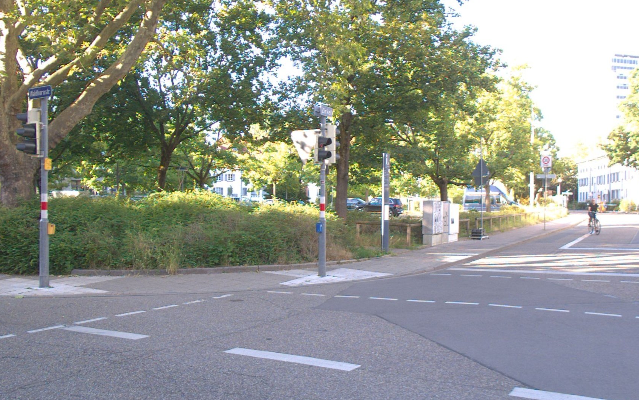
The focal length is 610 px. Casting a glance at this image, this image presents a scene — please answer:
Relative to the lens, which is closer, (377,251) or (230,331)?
(230,331)

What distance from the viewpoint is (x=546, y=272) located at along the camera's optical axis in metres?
13.7

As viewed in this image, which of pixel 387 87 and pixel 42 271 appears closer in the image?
pixel 42 271

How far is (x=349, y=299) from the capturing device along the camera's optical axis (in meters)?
10.1

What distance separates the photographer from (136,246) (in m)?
13.0

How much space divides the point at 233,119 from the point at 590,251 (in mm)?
16424

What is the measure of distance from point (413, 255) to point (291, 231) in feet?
15.1

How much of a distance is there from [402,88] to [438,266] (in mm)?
10152

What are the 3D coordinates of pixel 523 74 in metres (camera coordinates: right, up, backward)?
(13.02, 7.65, -38.92)

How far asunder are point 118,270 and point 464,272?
7.61 m

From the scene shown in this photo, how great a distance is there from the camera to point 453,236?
75.2 ft

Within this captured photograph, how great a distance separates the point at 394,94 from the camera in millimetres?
20738

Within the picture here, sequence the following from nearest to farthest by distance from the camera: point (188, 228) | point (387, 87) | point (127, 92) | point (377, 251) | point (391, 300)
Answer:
point (391, 300) < point (188, 228) < point (377, 251) < point (387, 87) < point (127, 92)

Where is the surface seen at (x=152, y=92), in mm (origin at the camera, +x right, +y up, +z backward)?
(-7679, 4685, -28233)

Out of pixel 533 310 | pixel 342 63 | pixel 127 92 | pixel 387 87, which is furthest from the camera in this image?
pixel 127 92

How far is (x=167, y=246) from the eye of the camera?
43.2 feet

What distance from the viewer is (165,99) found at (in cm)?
2639

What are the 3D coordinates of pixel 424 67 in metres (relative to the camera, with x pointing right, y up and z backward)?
(3.69, 4.43, -21.49)

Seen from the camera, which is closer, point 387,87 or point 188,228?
point 188,228

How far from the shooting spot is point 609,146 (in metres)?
78.0

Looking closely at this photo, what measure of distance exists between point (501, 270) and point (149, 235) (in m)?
8.20

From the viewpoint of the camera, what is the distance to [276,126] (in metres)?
23.9

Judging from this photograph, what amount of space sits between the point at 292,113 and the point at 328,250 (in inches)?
348
